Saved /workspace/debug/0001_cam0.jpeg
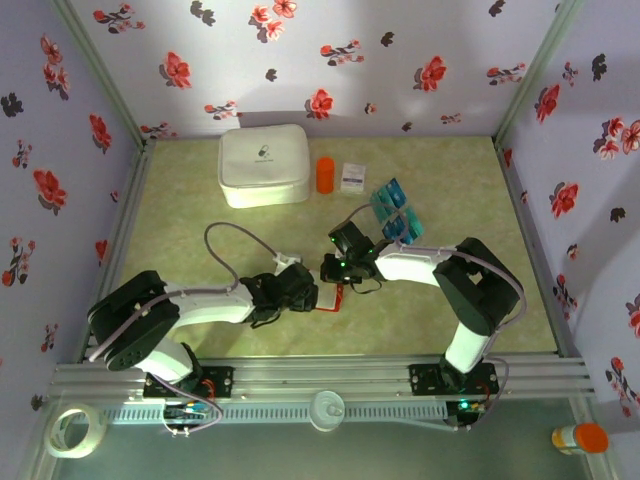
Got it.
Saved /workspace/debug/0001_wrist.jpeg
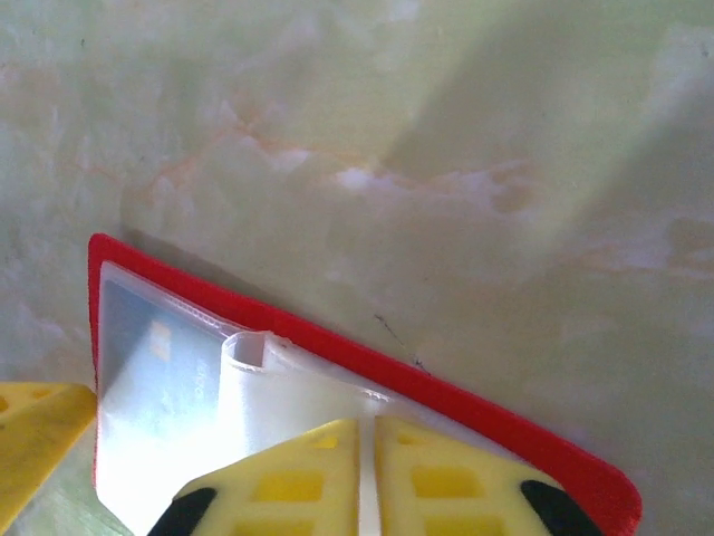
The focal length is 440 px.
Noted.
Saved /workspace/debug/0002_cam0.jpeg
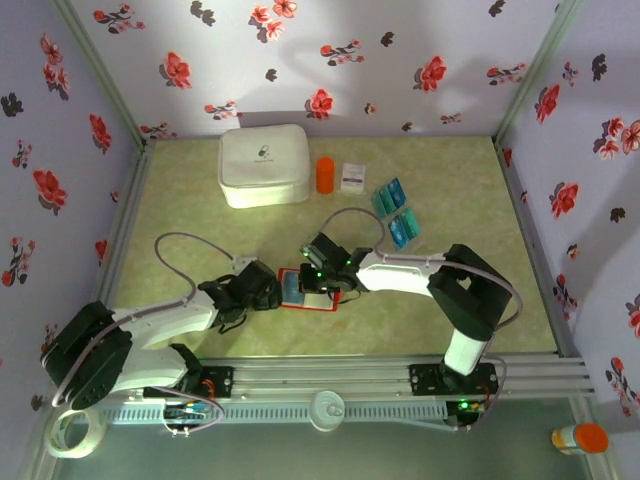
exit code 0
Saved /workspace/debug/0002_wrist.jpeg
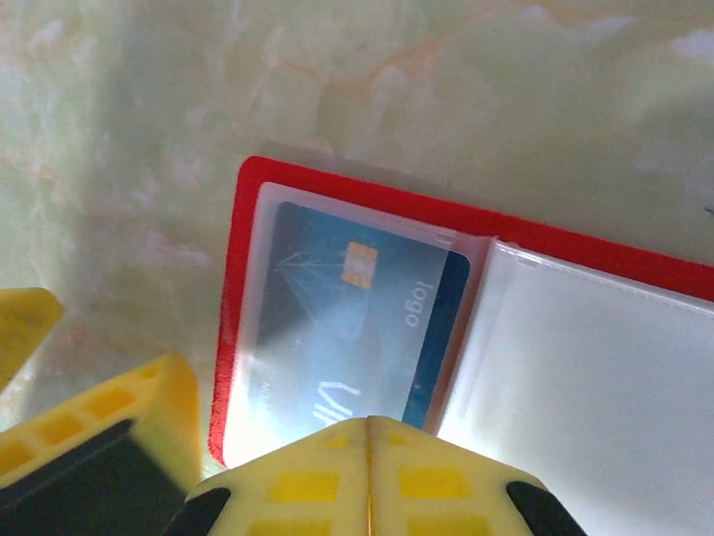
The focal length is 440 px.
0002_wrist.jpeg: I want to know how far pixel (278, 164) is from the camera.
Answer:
Somewhere near 12.5 cm.
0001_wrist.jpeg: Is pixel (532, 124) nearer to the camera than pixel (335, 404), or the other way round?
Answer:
It looks like pixel (532, 124) is nearer.
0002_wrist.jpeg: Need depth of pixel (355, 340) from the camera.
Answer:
Looks like 11.4 cm.
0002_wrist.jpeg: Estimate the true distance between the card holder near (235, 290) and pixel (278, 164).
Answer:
roughly 4.0 cm
